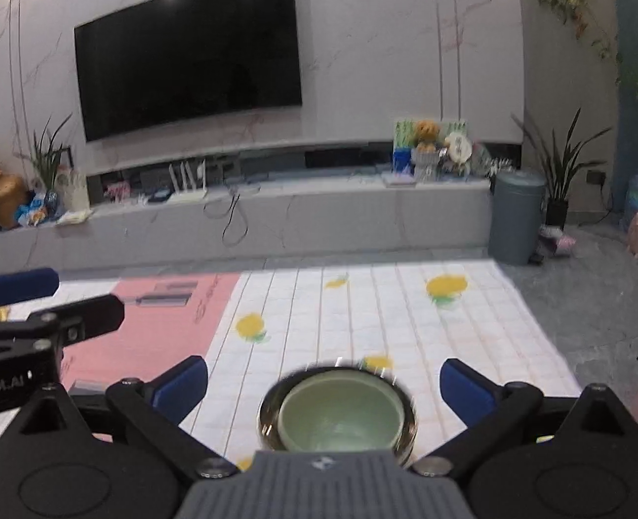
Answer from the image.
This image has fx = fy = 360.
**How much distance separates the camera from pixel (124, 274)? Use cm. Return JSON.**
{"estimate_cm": 173}

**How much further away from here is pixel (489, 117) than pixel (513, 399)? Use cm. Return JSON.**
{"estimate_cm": 159}

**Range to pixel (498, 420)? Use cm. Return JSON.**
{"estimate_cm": 7}

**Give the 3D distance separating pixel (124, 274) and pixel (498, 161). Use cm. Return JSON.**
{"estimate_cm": 202}

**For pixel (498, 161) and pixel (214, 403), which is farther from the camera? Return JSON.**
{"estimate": "pixel (498, 161)"}

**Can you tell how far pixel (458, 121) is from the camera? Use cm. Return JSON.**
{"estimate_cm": 169}

